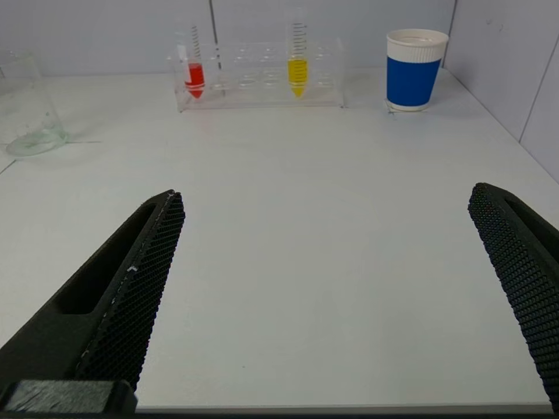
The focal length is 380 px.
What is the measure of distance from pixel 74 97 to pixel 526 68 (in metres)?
0.641

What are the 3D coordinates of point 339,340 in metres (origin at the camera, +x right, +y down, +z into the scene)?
(0.039, 0.084, 0.242)

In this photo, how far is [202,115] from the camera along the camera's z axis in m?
0.537

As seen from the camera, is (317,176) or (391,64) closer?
(317,176)

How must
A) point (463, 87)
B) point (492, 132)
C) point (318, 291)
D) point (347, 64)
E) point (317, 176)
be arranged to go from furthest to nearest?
1. point (347, 64)
2. point (463, 87)
3. point (492, 132)
4. point (317, 176)
5. point (318, 291)

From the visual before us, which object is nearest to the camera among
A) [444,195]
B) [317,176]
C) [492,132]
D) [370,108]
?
[444,195]

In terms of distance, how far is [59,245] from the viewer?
335 mm

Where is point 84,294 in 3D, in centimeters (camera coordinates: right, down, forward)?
(-4.4, 1.9, 8.8)

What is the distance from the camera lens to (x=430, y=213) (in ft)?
1.112

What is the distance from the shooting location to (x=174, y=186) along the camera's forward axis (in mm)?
396

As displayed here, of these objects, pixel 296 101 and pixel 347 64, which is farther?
pixel 347 64

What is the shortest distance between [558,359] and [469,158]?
37.6 cm

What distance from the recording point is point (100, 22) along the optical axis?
65.2 centimetres

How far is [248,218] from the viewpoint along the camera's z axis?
1.145 ft

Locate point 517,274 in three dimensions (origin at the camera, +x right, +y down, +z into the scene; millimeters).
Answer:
(62, 17, 95)

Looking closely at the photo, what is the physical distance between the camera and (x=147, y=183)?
0.406 m

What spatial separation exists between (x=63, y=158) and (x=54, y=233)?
0.146 meters

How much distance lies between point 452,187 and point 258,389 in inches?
10.57

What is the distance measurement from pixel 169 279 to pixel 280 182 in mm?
155

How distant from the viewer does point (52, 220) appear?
363 mm

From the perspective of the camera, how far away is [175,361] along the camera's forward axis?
238mm

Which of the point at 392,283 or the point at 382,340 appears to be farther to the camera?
the point at 392,283
